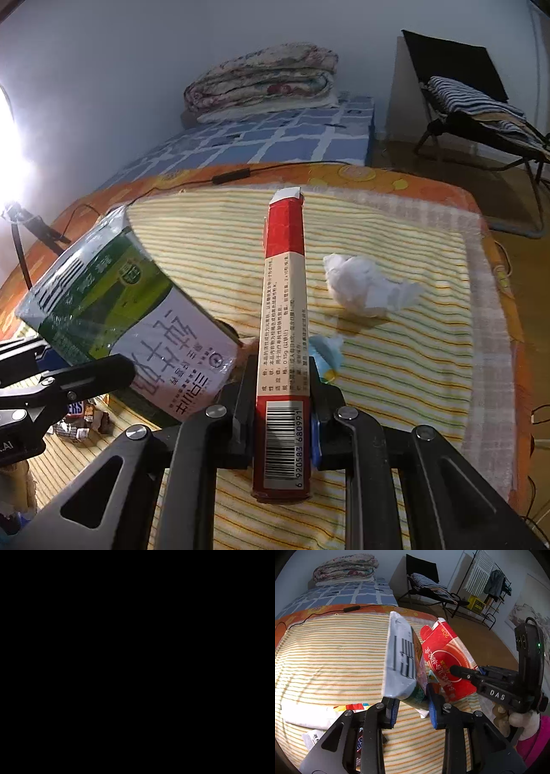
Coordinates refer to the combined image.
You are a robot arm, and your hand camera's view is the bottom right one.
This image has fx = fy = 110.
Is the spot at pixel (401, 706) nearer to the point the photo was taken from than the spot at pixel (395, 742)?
No
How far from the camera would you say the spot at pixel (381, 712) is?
0.071 m
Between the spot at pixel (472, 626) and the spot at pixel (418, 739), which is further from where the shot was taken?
The spot at pixel (472, 626)
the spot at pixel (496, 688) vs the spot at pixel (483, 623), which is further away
The spot at pixel (483, 623)
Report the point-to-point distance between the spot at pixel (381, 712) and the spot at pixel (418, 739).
0.118 m
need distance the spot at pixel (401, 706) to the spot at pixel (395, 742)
0.066 m
